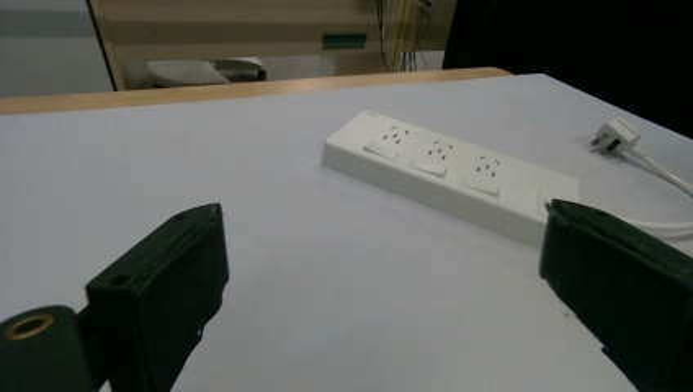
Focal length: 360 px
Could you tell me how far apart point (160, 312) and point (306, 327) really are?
Approximately 5.7 inches
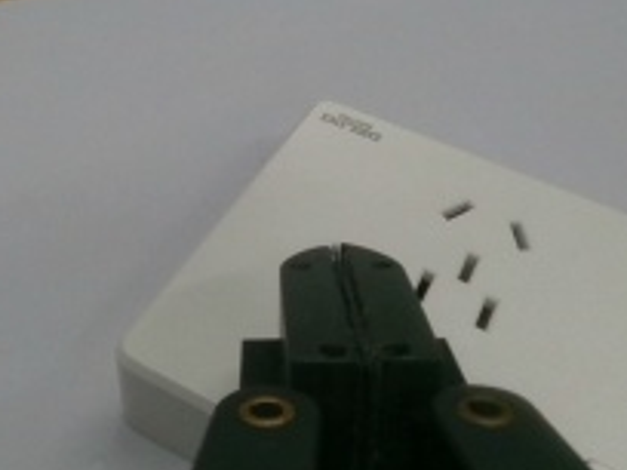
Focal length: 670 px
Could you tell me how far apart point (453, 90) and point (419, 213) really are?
Approximately 3.5 inches
